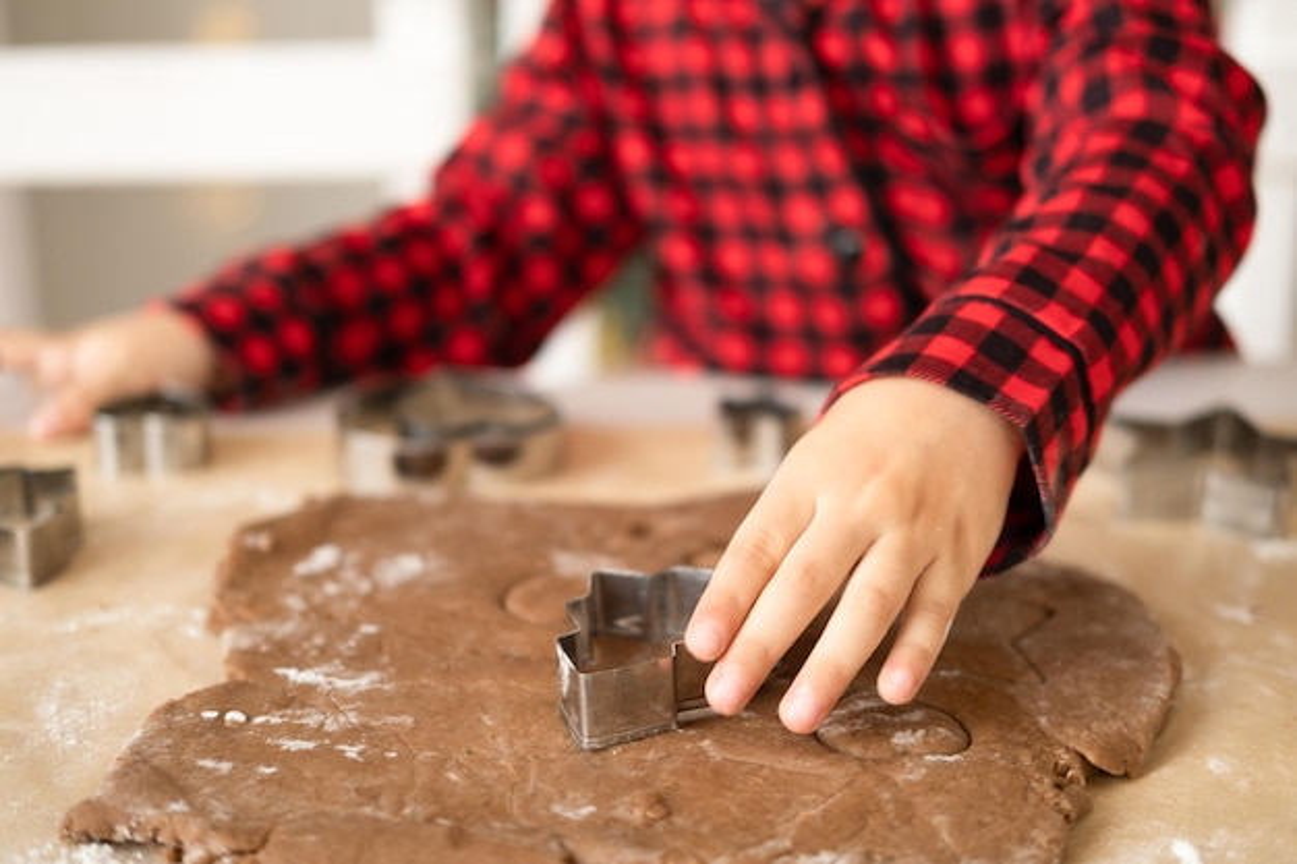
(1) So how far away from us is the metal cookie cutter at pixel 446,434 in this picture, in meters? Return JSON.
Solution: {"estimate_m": 0.800}
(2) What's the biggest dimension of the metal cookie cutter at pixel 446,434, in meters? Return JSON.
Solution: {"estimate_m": 0.085}
